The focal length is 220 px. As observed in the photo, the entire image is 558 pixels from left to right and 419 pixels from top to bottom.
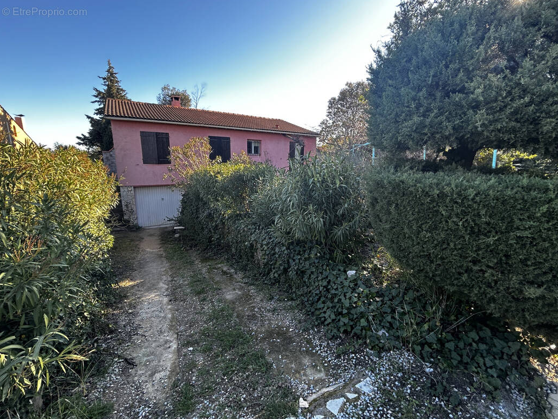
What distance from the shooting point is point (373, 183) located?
9.43 feet

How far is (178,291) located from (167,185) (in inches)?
303

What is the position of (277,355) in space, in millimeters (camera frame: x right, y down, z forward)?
(-23, 1714, 2618)

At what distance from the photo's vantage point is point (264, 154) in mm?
13084

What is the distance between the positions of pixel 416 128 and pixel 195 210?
669 centimetres

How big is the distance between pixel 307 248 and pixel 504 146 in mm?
2774

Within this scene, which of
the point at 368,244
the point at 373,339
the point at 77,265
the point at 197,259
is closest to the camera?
the point at 77,265

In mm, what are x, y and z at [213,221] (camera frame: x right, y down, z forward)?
(-1856, 329, 6335)

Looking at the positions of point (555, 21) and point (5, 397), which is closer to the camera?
point (5, 397)

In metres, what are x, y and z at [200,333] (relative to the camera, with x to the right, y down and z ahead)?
(-1.07, 1.70, 3.04)

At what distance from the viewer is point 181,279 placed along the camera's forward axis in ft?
15.9

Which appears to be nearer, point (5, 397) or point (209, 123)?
point (5, 397)

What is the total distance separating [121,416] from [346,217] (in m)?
3.40

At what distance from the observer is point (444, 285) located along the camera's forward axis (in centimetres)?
231

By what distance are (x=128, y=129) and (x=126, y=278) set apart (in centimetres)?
761

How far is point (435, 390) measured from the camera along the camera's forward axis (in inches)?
78.3

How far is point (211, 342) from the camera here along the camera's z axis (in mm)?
2859

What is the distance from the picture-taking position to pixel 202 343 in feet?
9.35

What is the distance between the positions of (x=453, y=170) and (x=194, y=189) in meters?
6.83

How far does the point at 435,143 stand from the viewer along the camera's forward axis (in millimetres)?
2633

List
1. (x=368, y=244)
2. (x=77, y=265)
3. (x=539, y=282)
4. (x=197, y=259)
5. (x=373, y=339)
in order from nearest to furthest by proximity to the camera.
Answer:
(x=539, y=282) → (x=77, y=265) → (x=373, y=339) → (x=368, y=244) → (x=197, y=259)

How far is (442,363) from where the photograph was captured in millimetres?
2188

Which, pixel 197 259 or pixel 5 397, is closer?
pixel 5 397
